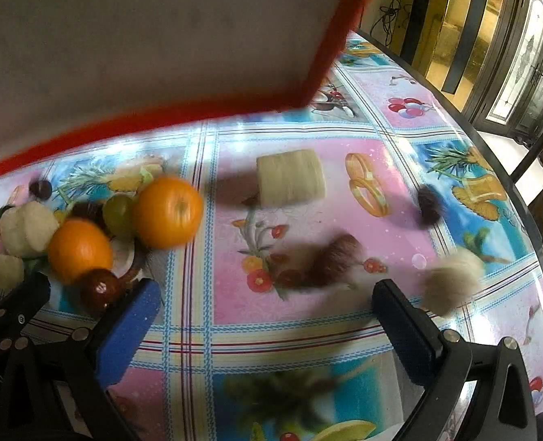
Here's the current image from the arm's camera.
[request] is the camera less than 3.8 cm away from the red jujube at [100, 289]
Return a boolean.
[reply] False
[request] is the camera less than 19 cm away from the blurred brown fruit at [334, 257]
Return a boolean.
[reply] True
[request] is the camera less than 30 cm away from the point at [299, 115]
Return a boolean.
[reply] True
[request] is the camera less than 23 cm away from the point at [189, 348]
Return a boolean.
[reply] True
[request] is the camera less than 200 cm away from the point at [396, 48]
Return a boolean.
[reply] True
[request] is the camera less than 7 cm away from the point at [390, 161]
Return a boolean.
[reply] False
